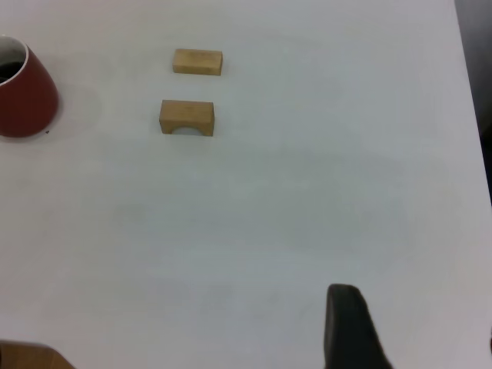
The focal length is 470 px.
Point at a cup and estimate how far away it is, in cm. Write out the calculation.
Position in the image: (28, 90)
Endpoints: (29, 48), (29, 135)
Apparent span = 135 - 48 = 87 px
Physical span ≈ 10.1 cm
Depth = focal length × physical span / apparent span = 470 × 10.1 / 87 = 54.6 cm
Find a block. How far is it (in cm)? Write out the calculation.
Position in the image: (190, 61)
Endpoints: (174, 60), (221, 63)
Apparent span = √((221 - 174)² + (63 - 60)²) = 47 px
Physical span ≈ 6.2 cm
Depth = focal length × physical span / apparent span = 470 × 6.2 / 47 = 62.0 cm
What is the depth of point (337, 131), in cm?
57.2
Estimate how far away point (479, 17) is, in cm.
78.9
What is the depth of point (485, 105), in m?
0.937
